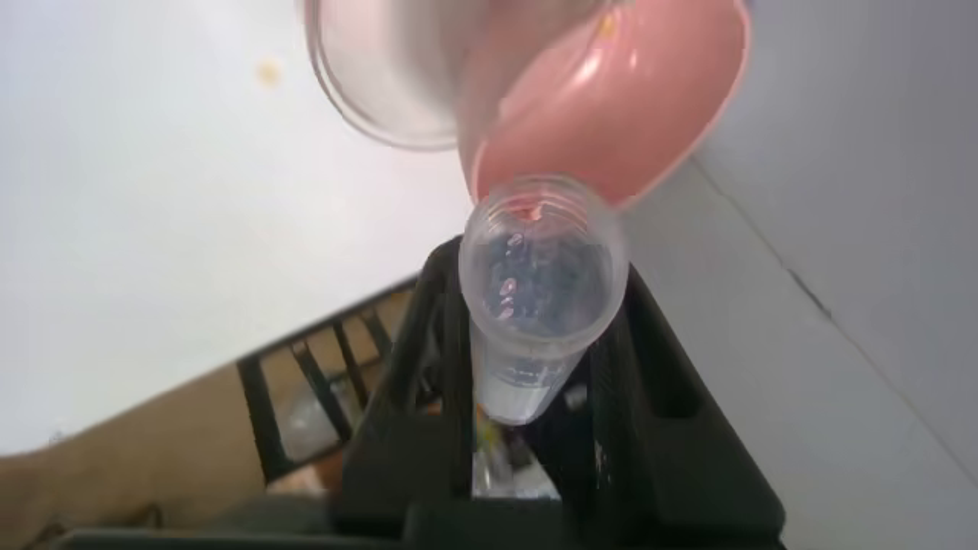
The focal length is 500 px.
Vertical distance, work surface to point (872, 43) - 0.086 m
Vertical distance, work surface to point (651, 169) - 0.068 m
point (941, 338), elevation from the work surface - 0.224 m
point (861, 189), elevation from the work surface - 0.132 m
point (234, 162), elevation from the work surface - 0.000 m
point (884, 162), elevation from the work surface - 0.131 m
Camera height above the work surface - 0.204 m
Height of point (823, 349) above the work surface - 0.198 m
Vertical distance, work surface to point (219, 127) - 0.000 m
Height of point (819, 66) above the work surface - 0.067 m
